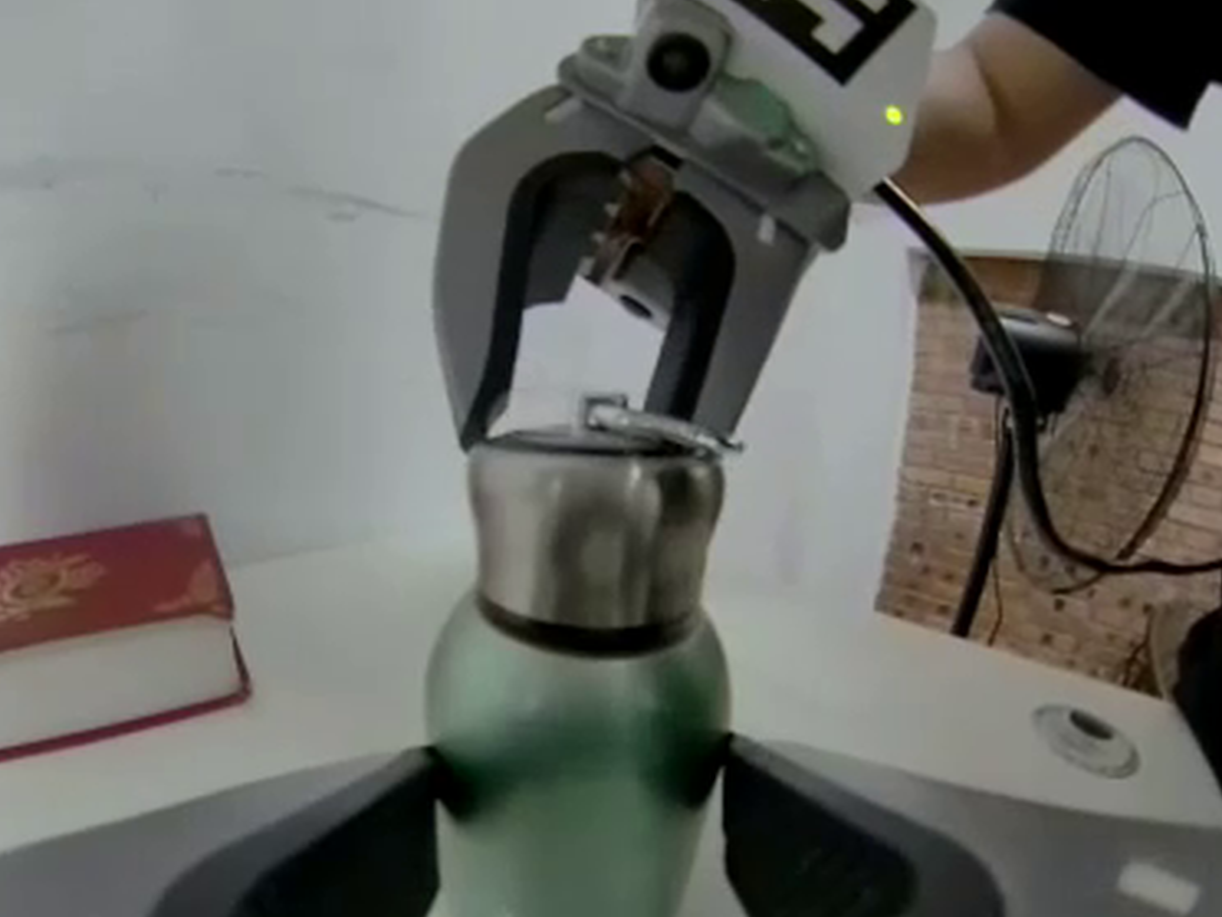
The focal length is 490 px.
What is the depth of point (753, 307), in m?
0.130
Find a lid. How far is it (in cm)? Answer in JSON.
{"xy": [599, 517], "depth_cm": 7.4}
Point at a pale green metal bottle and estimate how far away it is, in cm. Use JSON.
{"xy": [576, 675], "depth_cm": 7.7}
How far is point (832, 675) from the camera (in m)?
0.259
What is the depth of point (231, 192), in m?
0.279
